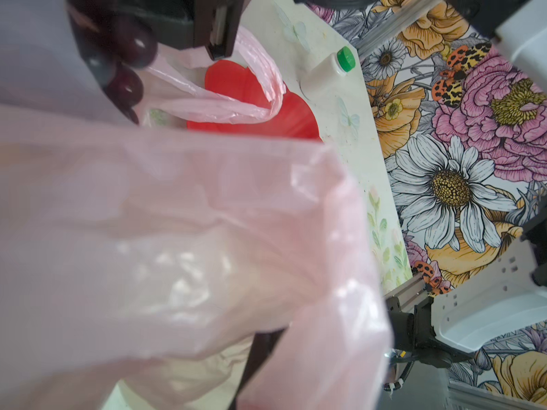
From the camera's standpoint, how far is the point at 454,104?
2.093ft

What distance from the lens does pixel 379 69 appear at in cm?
78.6

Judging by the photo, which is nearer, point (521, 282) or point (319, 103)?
point (521, 282)

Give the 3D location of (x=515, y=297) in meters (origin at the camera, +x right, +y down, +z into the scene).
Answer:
(0.268, 0.096, 0.254)

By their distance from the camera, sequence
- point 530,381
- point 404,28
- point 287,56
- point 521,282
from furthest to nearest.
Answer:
point 404,28 → point 530,381 → point 287,56 → point 521,282

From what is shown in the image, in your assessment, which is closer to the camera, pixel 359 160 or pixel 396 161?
pixel 359 160

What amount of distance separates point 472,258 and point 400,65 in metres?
0.585

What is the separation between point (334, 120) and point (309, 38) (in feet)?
0.648

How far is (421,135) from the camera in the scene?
27.58 inches

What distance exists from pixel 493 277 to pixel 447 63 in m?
0.635

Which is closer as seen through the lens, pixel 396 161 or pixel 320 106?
pixel 320 106

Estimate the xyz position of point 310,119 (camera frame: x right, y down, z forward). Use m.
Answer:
(0.069, -0.152, 0.431)

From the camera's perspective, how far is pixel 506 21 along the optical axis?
5.29 inches

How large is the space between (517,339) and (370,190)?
49.0cm

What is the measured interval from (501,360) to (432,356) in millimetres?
418

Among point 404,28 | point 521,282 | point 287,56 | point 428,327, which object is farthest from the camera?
point 404,28

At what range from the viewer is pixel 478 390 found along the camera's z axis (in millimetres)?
627

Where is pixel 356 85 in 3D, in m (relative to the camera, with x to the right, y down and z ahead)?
(0.265, -0.357, 0.721)

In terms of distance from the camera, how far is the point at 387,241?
2.075 ft

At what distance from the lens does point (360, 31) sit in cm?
76.7

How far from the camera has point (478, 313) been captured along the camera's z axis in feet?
0.963

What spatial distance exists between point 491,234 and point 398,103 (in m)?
0.443

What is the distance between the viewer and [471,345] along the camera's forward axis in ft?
1.087
